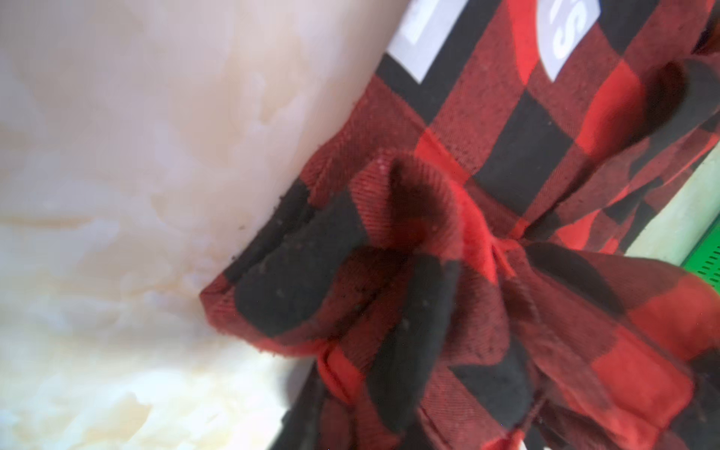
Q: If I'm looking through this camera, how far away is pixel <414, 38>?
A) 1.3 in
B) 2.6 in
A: B) 2.6 in
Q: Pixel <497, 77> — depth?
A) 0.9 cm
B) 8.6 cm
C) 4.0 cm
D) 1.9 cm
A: B) 8.6 cm
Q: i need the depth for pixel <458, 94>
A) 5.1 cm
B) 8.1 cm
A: B) 8.1 cm
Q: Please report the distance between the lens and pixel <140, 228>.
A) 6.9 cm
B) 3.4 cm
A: A) 6.9 cm
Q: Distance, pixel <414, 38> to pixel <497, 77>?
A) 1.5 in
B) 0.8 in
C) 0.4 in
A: A) 1.5 in
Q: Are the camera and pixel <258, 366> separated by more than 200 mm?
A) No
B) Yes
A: A) No
